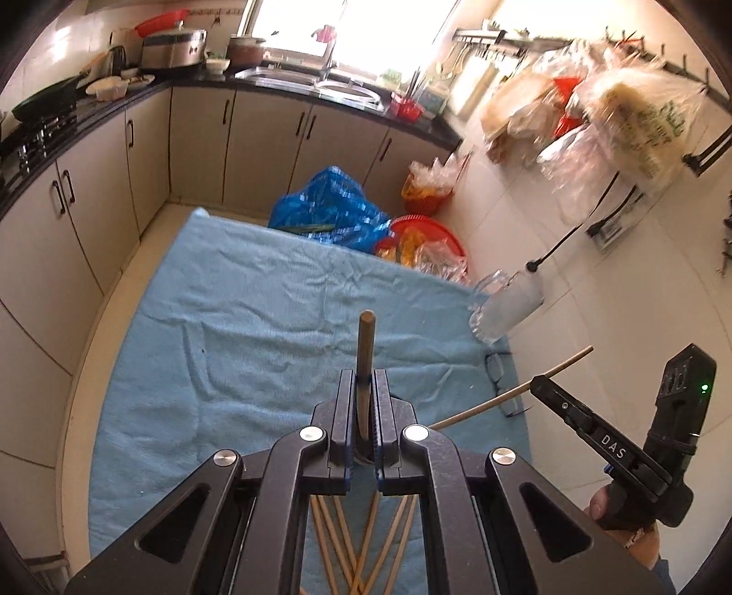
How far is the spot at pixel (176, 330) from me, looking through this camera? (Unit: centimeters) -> 32.3
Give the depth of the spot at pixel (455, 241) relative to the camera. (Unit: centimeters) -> 92.0
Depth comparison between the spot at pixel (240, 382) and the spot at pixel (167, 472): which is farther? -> spot at pixel (240, 382)
